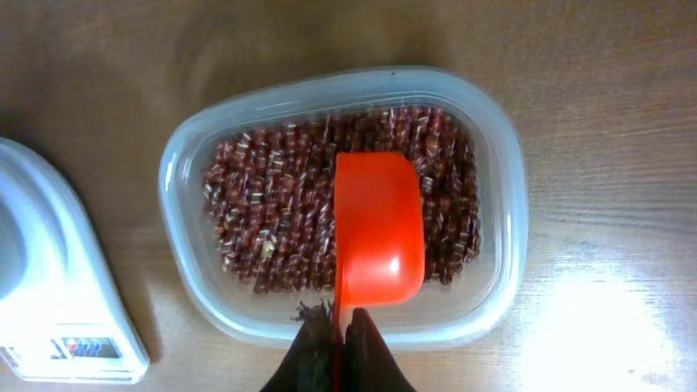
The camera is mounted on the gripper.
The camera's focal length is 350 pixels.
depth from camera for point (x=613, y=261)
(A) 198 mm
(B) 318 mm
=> A
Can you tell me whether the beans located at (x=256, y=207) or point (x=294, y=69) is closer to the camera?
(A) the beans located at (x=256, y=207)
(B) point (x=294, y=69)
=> A
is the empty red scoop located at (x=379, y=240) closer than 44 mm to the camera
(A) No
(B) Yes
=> A
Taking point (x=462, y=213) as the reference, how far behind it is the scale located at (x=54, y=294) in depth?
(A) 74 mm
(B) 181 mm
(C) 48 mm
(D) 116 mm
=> D
